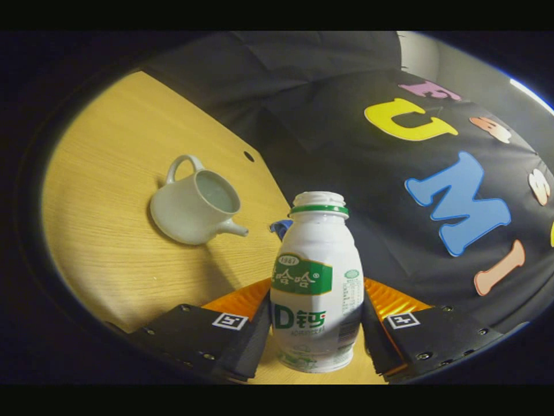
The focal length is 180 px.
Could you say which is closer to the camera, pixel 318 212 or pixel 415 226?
pixel 318 212

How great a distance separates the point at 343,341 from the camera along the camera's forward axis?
0.073 meters

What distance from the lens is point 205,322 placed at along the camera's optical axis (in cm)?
6.2

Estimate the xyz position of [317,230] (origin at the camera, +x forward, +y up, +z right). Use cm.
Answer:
(10.0, -1.5, 2.3)

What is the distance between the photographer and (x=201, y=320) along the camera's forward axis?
2.51 inches

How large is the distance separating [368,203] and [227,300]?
495mm

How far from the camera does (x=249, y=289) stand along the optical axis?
11.3 centimetres

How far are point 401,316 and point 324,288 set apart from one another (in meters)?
0.049

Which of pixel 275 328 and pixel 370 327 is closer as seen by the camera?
pixel 370 327

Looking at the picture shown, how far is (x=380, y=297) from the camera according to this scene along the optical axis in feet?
0.272

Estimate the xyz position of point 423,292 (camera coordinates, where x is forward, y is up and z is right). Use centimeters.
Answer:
(32.8, -29.6, 45.3)

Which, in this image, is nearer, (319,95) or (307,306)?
(307,306)

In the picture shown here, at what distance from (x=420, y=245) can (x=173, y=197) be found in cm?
59.5

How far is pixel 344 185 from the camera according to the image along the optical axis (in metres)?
0.518

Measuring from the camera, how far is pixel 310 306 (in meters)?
0.081

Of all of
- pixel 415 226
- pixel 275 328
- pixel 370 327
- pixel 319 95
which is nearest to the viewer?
pixel 370 327

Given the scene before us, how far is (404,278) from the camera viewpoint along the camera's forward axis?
37.7 centimetres

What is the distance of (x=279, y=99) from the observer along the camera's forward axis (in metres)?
0.611

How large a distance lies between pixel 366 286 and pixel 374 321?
39mm

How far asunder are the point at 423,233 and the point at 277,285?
0.526 m

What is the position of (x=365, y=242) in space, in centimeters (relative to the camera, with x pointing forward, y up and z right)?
(45.9, -11.5, 25.7)

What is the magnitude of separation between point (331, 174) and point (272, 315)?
0.526 m

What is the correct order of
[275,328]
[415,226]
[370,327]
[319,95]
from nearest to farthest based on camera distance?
[370,327] < [275,328] < [415,226] < [319,95]
